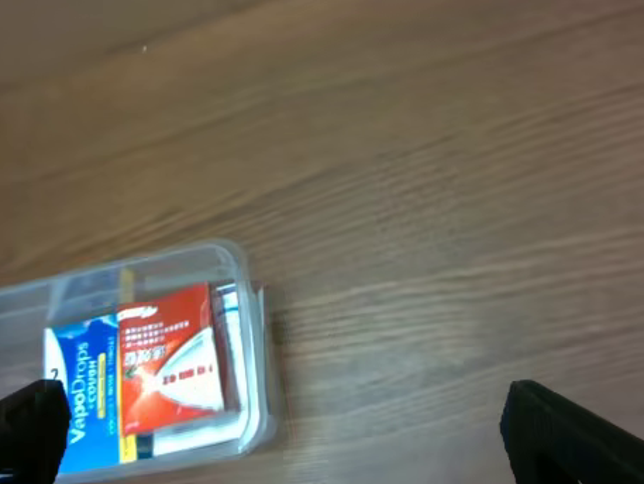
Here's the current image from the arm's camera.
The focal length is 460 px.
<question>Need depth of the surface at (213, 165) from the camera.</question>
<answer>45 cm</answer>
<question>Taking 37 cm as the threshold, is the surface at (296, 33) beyond it from the camera? Return a boolean.</question>
<answer>true</answer>
<question>How far away does the surface at (593, 86) sit from the point where this was shot?</question>
<answer>42 cm</answer>
<question>Estimate the camera's range to the surface at (540, 270).</question>
<answer>36 cm</answer>
<question>Which is the more distant of the surface at (612, 390) and the surface at (237, 174)?</question>
<answer>the surface at (237, 174)</answer>
<question>What's the 3D distance the surface at (296, 33) to the surface at (237, 174)?</question>
<answer>19 cm</answer>
